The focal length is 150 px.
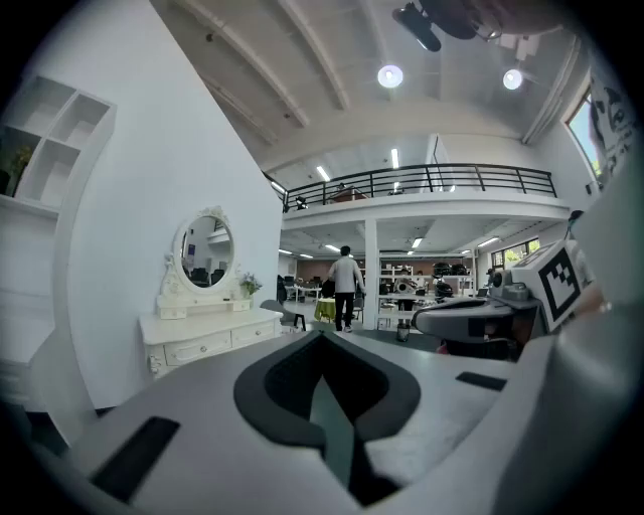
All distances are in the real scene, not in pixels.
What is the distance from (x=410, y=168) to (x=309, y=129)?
3089 mm

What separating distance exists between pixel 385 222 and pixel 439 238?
2.085 m

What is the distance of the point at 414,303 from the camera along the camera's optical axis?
3.136 m

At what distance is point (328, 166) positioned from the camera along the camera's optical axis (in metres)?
4.858

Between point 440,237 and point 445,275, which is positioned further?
point 440,237

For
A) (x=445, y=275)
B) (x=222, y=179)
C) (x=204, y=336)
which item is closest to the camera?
(x=204, y=336)

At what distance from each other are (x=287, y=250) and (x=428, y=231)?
445.6 centimetres

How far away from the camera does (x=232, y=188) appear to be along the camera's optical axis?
121.0 cm

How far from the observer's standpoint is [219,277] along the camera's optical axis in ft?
3.838

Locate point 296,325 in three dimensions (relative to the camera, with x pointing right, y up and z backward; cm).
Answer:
(-27.9, -79.2, -169.4)

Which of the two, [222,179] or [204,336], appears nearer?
[204,336]

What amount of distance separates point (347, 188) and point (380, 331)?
3282 mm

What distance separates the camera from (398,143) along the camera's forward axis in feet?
11.580

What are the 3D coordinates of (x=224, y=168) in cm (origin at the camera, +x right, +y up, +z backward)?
(-84.3, 79.9, -110.5)

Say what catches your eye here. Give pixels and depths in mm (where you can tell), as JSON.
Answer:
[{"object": "person", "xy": [345, 287]}, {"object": "dressing table", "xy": [206, 340], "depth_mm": 667}]

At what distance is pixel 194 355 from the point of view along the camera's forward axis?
0.579m

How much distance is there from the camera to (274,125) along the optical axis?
357.7 cm

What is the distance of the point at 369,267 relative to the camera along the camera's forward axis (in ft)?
9.832
